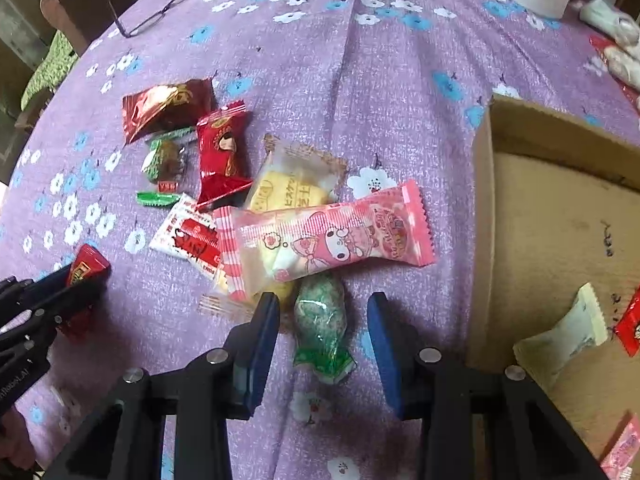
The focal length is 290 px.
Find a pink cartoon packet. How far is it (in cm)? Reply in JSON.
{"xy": [326, 238], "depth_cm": 11.7}
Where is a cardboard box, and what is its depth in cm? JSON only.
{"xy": [561, 219], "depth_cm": 12.4}
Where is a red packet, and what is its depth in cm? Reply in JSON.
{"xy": [222, 153], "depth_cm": 14.9}
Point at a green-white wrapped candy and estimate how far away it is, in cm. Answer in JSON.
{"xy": [321, 323], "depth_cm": 11.7}
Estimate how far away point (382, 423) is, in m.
0.111
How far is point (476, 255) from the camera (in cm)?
12.7
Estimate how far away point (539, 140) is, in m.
0.123
